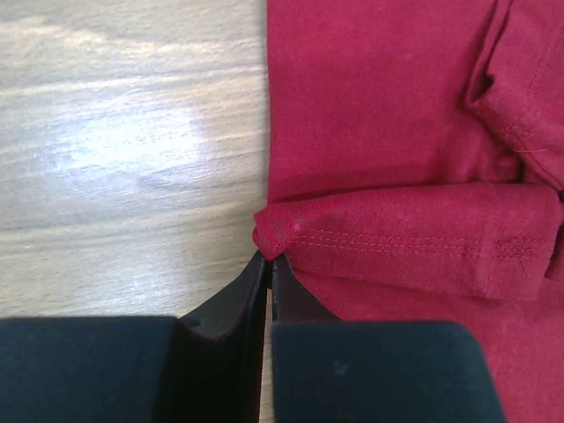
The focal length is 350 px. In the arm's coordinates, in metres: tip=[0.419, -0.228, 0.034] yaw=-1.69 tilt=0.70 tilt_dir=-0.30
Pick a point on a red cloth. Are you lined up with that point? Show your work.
Red cloth: pixel (416, 180)
Spot straight below the gripper: (267, 251)
Error right in the picture: about 0.069 m
Error up in the picture: about 0.033 m
Picture right, in the arm's axes = (cos(yaw), sin(yaw)) = (cos(-1.69), sin(-1.69)) = (-0.119, -0.993)
Picture up, in the arm's axes = (-sin(yaw), cos(yaw)) = (0.993, -0.119)
Move = error right * picture right + error up * picture up = 0.069 * (-0.119, -0.993) + 0.033 * (0.993, -0.119) = (0.025, -0.072) m
New position = tip + move = (0.419, -0.228) + (0.025, -0.072) = (0.444, -0.300) m
Length of the move = sqrt(0.025^2 + (-0.072)^2) = 0.076 m
Lined up (within 0.02 m)? 0.076 >= 0.02, so no
